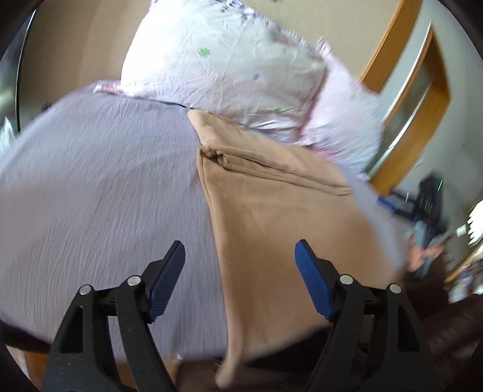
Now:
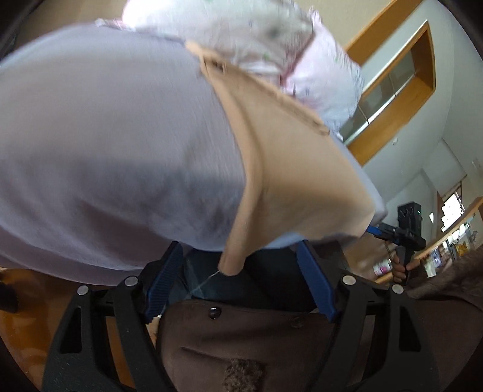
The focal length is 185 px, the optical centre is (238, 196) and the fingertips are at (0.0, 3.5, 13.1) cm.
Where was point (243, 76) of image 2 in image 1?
[248, 161]
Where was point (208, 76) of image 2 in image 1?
[203, 182]
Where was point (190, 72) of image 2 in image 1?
[184, 177]
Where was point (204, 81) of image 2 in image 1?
[199, 192]
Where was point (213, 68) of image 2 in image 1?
[211, 165]
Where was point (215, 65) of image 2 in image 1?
[215, 157]
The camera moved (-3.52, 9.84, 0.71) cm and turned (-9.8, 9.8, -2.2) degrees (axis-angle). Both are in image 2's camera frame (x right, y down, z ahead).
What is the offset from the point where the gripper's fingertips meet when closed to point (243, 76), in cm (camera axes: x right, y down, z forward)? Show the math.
Match in image 1: (248, 161)
Lens distortion: too large to triangulate
Depth by eye ≈ 25.4 cm
Right of the camera ≈ 0.8 cm
Down from the camera ≈ -19.7 cm
Offset = (right, down, depth) − fingertips = (0.8, -19.7, 25.4) − (0.0, 3.5, 13.1) = (0.8, -23.2, 12.3) cm
Between the fingers? no
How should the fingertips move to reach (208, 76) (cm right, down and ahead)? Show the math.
Match in image 1: (203, 182)
Lens distortion: too large to triangulate
Depth by eye ≈ 18.6 cm
Right of the camera ≈ -3.6 cm
Down from the camera ≈ -14.5 cm
Offset = (right, down, depth) − fingertips = (-3.6, -14.5, 18.6) − (0.0, 3.5, 13.1) = (-3.6, -18.0, 5.5) cm
Between the fingers? no
